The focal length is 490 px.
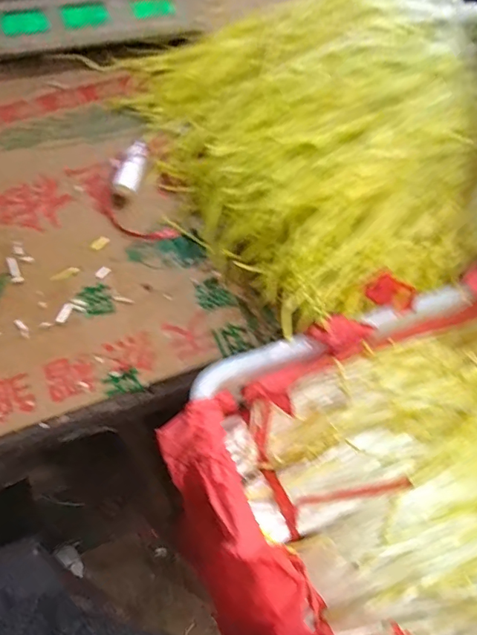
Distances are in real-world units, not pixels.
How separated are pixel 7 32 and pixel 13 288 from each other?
1.205ft

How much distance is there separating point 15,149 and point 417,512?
2.222ft

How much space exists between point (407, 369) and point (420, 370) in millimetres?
15

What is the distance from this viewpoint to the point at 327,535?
50.0cm

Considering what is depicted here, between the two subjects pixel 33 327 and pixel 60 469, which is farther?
pixel 60 469

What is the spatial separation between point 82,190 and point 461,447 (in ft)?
1.824

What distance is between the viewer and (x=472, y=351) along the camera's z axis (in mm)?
592

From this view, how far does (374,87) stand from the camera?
23.38 inches

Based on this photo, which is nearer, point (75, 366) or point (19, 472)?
point (75, 366)

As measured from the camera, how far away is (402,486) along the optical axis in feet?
1.674

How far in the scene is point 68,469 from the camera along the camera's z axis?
1.123 m

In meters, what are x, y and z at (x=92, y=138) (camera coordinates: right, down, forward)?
(-0.199, -0.233, 0.703)

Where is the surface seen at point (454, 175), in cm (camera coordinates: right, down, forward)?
(23.3, -14.7, 58.1)

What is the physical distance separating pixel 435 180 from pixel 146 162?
1.142 feet

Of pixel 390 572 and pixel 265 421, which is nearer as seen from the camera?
pixel 390 572

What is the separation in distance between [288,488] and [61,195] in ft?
1.521

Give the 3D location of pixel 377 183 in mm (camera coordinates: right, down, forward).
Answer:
(141, -130, 541)

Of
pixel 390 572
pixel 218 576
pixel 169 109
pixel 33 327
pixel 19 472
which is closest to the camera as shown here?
pixel 218 576

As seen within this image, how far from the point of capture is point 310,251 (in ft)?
1.710

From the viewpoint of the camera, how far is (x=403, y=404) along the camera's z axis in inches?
22.10

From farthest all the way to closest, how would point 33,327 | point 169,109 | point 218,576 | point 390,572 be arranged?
point 169,109 → point 33,327 → point 390,572 → point 218,576

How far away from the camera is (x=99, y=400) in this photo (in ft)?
1.701

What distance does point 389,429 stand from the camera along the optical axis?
549 millimetres
